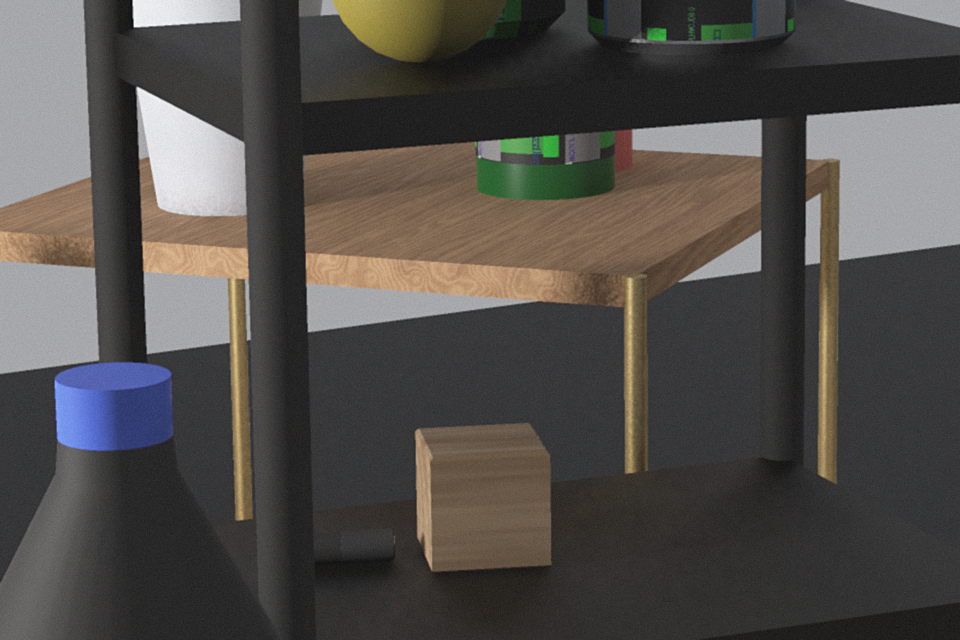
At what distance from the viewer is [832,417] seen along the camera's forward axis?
1.42 m

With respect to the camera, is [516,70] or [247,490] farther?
[247,490]

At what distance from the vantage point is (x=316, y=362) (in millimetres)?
5858

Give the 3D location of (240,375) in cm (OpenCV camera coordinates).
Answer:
(-11.7, 2.7, 153.2)

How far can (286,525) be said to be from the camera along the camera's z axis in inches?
35.47

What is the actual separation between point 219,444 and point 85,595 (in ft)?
14.81

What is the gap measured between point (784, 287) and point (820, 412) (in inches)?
10.91

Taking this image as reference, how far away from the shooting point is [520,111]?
910mm

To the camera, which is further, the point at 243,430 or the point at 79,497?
the point at 243,430

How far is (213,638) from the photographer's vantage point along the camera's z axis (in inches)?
31.53

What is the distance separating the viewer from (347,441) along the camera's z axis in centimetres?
530.0

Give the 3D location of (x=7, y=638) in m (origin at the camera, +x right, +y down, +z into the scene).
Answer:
(-0.121, 0.082, 0.802)

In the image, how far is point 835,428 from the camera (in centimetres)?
142.2

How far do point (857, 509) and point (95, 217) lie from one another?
0.938 ft

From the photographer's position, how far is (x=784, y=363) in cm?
115.9

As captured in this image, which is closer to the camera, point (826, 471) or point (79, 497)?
point (79, 497)

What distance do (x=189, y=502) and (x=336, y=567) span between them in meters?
0.24
